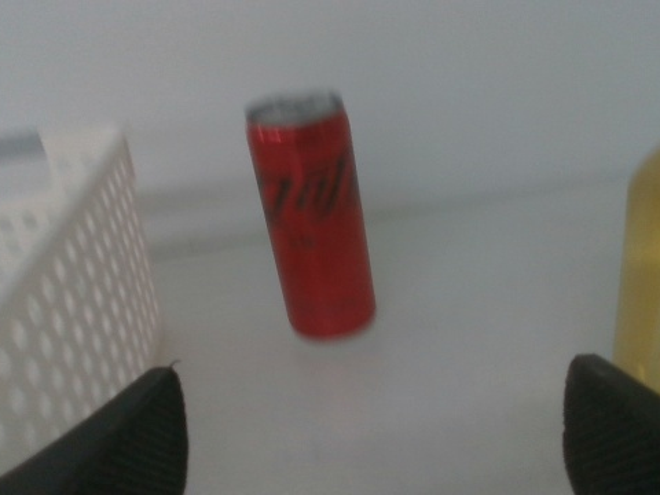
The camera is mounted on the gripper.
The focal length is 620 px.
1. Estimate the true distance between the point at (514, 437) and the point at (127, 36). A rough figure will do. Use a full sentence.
The actual distance between the point at (514, 437) and the point at (127, 36) is close to 370 millimeters.
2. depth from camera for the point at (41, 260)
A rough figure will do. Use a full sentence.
The range from the camera to the point at (41, 260) is 228 millimeters.
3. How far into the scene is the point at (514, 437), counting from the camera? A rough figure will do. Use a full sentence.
The camera is separated from the point at (514, 437) by 308 millimeters.
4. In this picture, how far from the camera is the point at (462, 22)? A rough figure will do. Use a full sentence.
From the viewpoint of this photo, the point at (462, 22) is 475 millimeters away.
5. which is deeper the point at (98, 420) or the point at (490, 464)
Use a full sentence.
Out of the point at (98, 420) and the point at (490, 464), the one further from the camera is the point at (490, 464).
